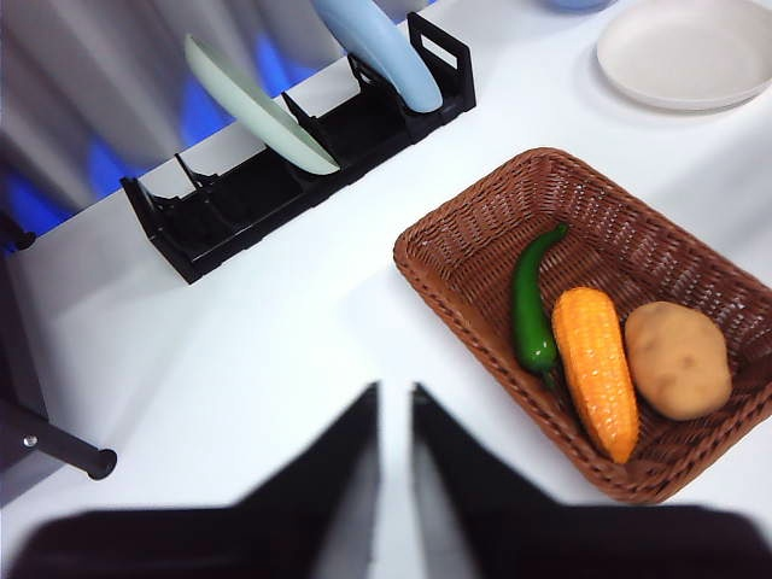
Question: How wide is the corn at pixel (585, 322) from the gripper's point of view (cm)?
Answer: Maybe 4.1 cm.

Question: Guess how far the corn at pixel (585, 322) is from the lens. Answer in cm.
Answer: 41.3 cm or so.

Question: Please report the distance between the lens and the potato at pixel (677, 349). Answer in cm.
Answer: 37.7 cm from the camera.

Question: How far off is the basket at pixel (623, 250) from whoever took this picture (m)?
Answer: It's roughly 0.487 m from the lens.

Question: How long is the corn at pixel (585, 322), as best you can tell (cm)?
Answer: Roughly 13.0 cm at its longest.

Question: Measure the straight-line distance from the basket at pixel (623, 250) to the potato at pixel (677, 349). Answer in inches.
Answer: It's about 5.3 in.

